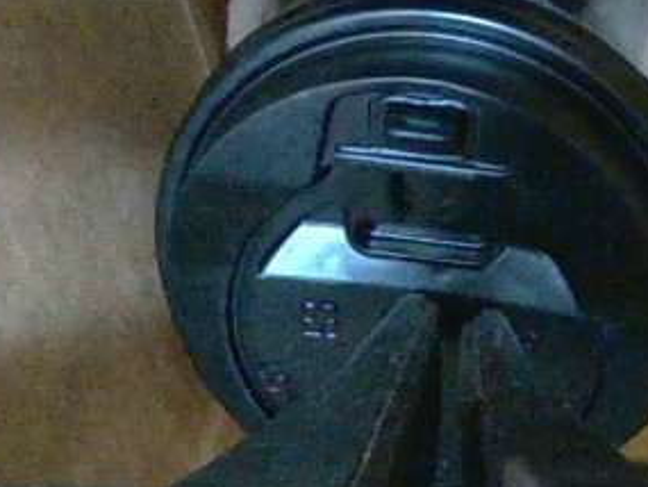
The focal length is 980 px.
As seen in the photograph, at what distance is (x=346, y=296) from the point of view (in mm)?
187

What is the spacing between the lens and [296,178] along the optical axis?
18.4 cm

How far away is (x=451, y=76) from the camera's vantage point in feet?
0.548

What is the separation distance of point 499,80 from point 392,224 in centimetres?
3.4

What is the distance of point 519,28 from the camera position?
0.545 ft

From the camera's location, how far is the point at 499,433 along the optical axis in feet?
0.298

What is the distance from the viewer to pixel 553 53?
6.48 inches

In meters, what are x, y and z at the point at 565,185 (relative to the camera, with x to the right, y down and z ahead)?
(0.042, -0.010, 0.166)

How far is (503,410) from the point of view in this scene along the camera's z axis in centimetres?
9.7

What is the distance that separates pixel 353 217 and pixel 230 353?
0.126 ft

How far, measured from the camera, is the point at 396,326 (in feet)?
0.434

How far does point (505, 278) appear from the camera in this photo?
17.6 cm

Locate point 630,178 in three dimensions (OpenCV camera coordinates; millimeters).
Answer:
(54, -11, 165)

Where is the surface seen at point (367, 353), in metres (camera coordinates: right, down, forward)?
(0.006, 0.013, 0.121)
